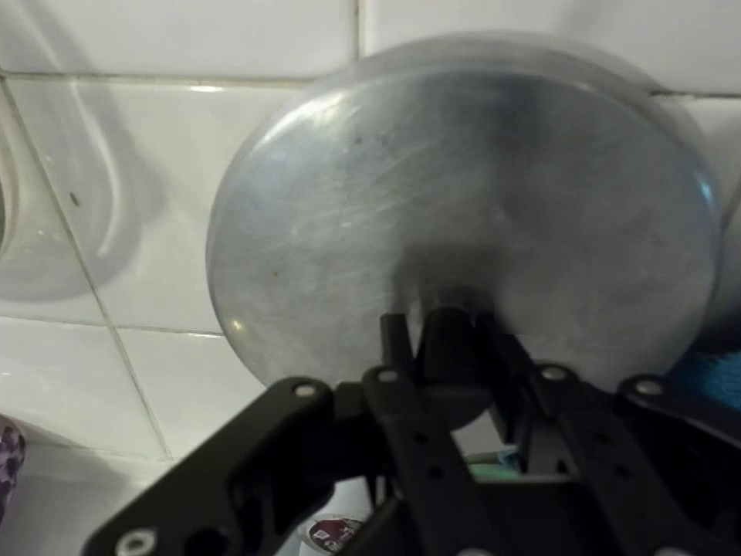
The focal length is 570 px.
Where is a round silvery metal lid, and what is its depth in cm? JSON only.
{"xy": [471, 176], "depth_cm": 15.3}
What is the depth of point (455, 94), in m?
0.142
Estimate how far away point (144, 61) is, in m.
0.164
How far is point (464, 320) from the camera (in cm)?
16.7
